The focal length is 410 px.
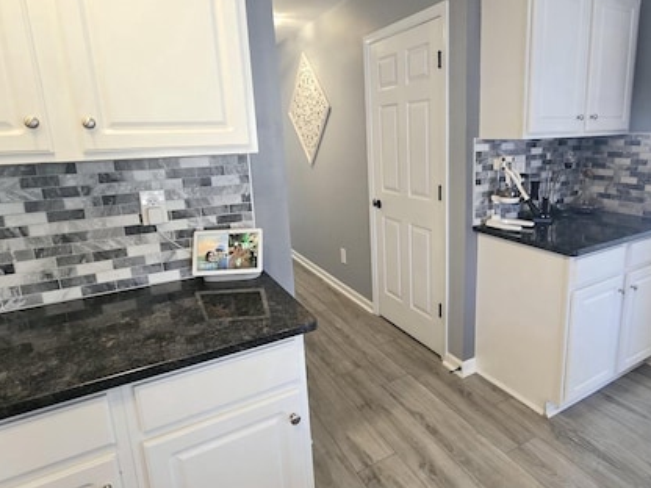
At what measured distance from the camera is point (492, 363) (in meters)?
2.29

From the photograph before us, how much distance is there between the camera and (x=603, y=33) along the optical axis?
1910mm

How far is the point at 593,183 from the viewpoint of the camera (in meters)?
2.44

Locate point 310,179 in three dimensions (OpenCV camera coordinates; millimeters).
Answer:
(-108, -656, 4100)

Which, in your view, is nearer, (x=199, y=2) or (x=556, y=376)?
(x=199, y=2)

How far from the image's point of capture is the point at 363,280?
11.3 ft

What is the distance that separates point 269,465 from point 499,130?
177 centimetres

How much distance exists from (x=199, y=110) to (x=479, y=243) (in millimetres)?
1631

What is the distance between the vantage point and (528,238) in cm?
191

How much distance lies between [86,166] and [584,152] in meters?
2.72

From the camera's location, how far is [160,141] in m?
1.26

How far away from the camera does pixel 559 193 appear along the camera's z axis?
2482 mm

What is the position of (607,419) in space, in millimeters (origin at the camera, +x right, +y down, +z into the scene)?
(1422, 884, 1880)

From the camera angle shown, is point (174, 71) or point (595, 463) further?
point (595, 463)

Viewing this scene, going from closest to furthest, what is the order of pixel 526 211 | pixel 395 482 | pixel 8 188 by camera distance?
pixel 8 188, pixel 395 482, pixel 526 211

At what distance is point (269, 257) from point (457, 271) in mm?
1156

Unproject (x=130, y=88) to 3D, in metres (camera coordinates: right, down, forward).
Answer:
(-0.52, -0.43, 1.21)

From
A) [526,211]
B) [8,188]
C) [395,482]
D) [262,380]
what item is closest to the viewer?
[262,380]

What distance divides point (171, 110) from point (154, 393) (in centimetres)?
77

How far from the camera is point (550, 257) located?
1.79 metres

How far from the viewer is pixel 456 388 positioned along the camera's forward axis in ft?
7.52

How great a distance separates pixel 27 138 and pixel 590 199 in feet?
9.37

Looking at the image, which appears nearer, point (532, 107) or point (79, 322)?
point (79, 322)
